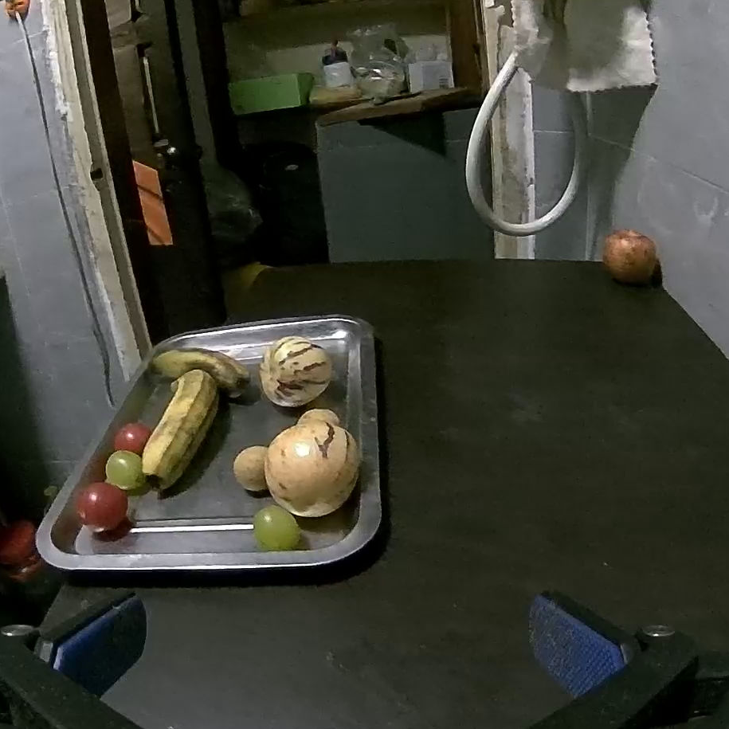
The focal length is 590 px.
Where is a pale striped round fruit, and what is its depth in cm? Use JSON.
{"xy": [297, 373], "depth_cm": 41.0}
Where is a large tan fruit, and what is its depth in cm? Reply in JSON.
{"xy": [315, 459], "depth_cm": 30.9}
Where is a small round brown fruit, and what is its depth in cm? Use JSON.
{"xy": [629, 254], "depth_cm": 56.9}
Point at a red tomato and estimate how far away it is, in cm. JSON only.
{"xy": [102, 506], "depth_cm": 33.1}
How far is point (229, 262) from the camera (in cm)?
186.2
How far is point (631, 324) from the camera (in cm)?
51.0
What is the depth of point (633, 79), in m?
0.516
